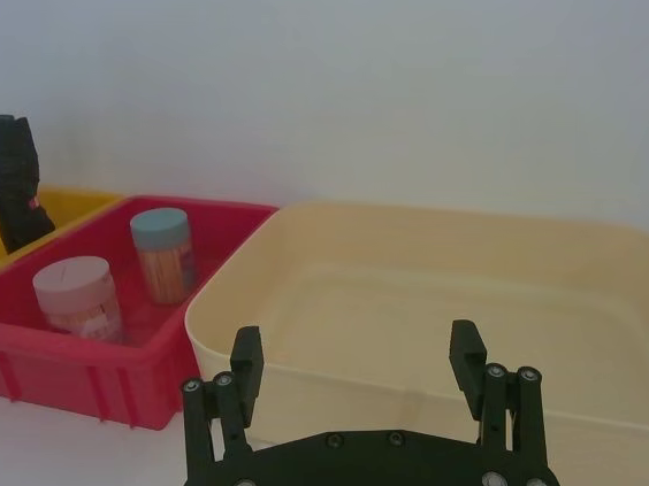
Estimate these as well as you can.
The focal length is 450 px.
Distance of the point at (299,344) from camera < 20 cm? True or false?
false
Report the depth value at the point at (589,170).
38.8 cm
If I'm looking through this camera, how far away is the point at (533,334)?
37.6 cm
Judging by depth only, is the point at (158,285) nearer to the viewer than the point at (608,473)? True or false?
false
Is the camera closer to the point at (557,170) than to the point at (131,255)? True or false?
true
